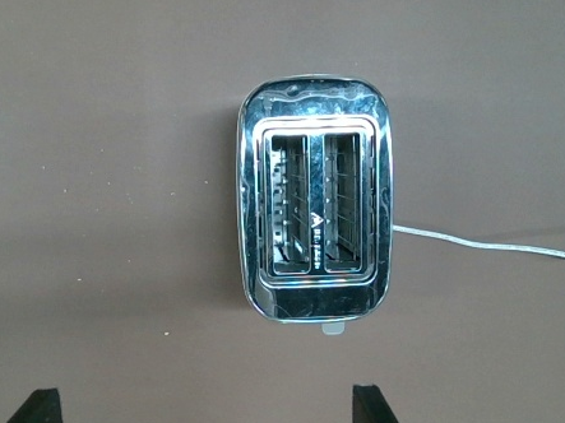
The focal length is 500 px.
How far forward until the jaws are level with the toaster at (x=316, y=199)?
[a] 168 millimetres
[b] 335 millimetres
[b] 335 millimetres
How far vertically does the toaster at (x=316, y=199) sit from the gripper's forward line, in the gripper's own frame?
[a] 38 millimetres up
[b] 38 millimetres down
[a] 38 millimetres up
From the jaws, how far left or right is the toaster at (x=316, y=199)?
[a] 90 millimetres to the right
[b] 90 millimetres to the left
[a] 90 millimetres to the right
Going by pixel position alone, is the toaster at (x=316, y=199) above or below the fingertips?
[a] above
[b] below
[a] above
